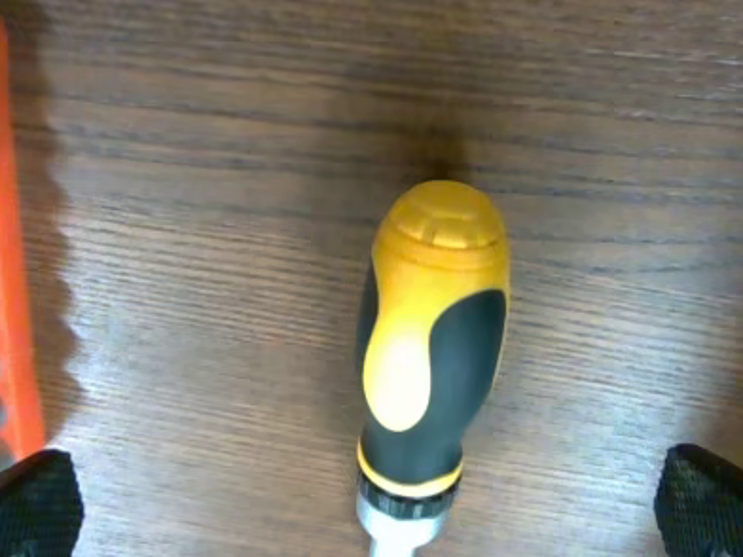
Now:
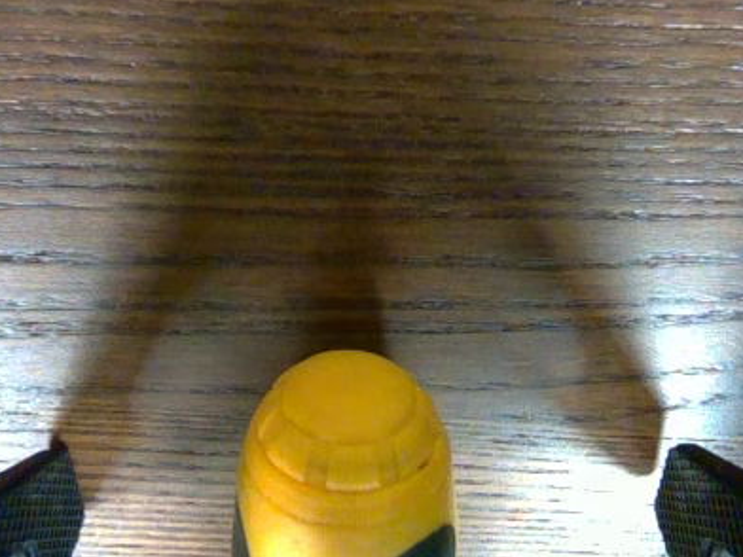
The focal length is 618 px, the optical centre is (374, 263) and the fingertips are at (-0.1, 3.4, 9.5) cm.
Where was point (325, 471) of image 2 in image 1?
[434, 234]
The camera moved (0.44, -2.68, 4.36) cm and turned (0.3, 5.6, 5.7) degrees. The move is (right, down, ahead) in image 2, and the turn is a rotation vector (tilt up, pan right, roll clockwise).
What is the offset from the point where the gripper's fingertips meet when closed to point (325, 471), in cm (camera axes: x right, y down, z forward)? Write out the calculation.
Match in image 1: (434, 234)
Lens distortion: small
Without the rotation = (434, 234) rotated by (-0.3, -5.6, -5.7) degrees = (371, 235)
Disparity in y = 235 - 471 = -236 px
Pixels from centre = 235 - 263 = -28 px
Depth = (focal length × move down - pixels from centre × move ahead) / disparity = (618 × (-2.68) - (-28) × 4.36) / (-236) = (-1656.24 - (-122.08)) / (-236) = -1534.16 / (-236) = 6.5 cm
Right of the camera = (x - centre x) × depth / focal length = (325 - 374) × 6.5 / 618 = -0.5 cm
Down from the camera = (y - centre y) × depth / focal length = (471 - 263) × 6.5 / 618 = 2.2 cm
Offset = (right, down, depth) - fingertips = (-0.5, 2.2, 6.5) - (-0.1, 3.4, 9.5) = (-0.4, -1.2, -3.0) cm
If I closed now, would that point be between the fingertips? no
